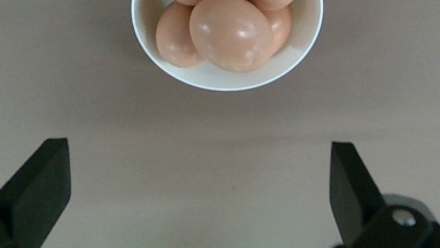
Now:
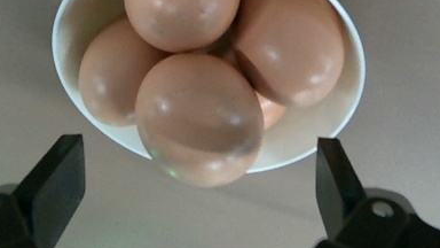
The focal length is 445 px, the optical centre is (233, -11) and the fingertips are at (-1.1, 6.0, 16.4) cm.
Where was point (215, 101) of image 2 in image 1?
[234, 16]
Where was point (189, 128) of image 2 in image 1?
[224, 35]
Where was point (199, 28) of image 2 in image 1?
out of view
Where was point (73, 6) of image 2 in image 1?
[140, 0]
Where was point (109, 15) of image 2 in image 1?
[164, 5]
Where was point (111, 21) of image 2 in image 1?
[166, 7]
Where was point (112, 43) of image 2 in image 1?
[169, 17]
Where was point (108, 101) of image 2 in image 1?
[180, 52]
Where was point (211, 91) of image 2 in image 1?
[227, 10]
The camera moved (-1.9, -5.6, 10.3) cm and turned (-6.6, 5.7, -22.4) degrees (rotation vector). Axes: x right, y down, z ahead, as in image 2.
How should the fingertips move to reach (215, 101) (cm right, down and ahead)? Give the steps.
Same point in image 1: (234, 16)
Lens distortion: small
Corrected for the turn = (234, 16) rotated by (6.6, -5.7, 22.4) degrees = (190, -44)
Disparity in y = -44 - 101 = -145 px
Pixels from centre = -44 - (-11) = -33 px
Depth = (focal length * move down - pixels from centre * move ahead) / disparity = (445 * (-5.6) - (-33) * 10.3) / (-145) = (-2492 - (-339.9)) / (-145) = -2152.1 / (-145) = 14.8 cm
Right of the camera = (x - centre x) * depth / focal length = (215 - 233) * 14.8 / 445 = -0.6 cm
Down from the camera = (y - centre y) * depth / focal length = (101 - (-11)) * 14.8 / 445 = 3.7 cm
From the fingertips = (right, down, depth) - fingertips = (-0.6, 3.7, 14.8) - (-1.1, 6.0, 16.4) = (0.5, -2.3, -1.6) cm
Between the fingers? no
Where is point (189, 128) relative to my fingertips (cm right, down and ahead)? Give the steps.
Same point in image 1: (224, 35)
Lens distortion: small
Corrected for the turn = (224, 35) rotated by (6.6, -5.7, 22.4) degrees = (174, -31)
Disparity in y = -31 - 128 = -159 px
Pixels from centre = -31 - (-11) = -20 px
Depth = (focal length * move down - pixels from centre * move ahead) / disparity = (445 * (-5.6) - (-20) * 10.3) / (-159) = (-2492 - (-206)) / (-159) = -2286 / (-159) = 14.4 cm
Right of the camera = (x - centre x) * depth / focal length = (189 - 233) * 14.4 / 445 = -1.4 cm
Down from the camera = (y - centre y) * depth / focal length = (128 - (-11)) * 14.4 / 445 = 4.5 cm
From the fingertips = (right, down, depth) - fingertips = (-1.4, 4.5, 14.4) - (-1.1, 6.0, 16.4) = (-0.3, -1.5, -2.0) cm
Between the fingers? maybe
